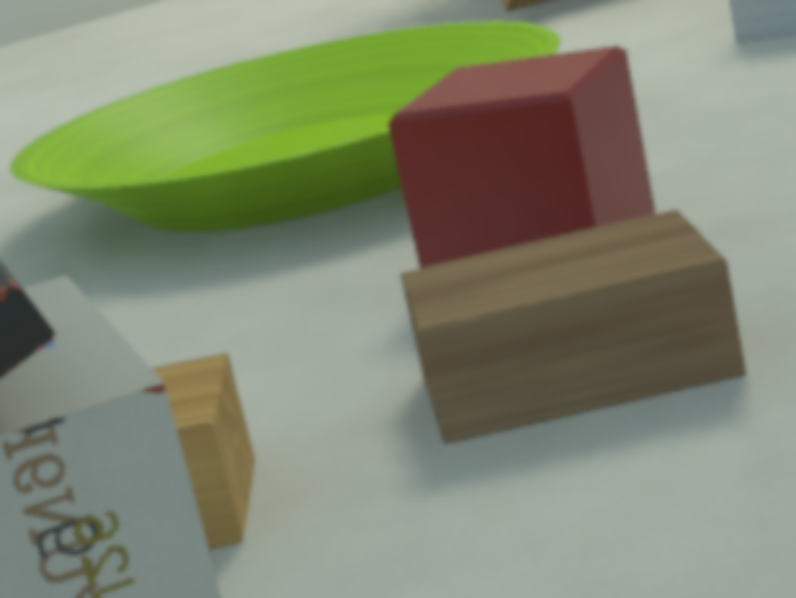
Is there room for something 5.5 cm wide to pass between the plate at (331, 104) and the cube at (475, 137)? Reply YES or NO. NO
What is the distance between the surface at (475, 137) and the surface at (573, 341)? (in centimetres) 7.1
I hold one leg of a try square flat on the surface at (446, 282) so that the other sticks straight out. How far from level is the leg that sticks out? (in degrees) 90
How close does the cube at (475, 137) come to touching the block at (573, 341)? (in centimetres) 2.7
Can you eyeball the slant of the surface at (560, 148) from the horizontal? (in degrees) 90
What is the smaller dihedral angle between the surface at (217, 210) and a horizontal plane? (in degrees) 39
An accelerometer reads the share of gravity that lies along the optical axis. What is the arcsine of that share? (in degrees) 18
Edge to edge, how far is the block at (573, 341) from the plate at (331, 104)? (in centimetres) 9.9
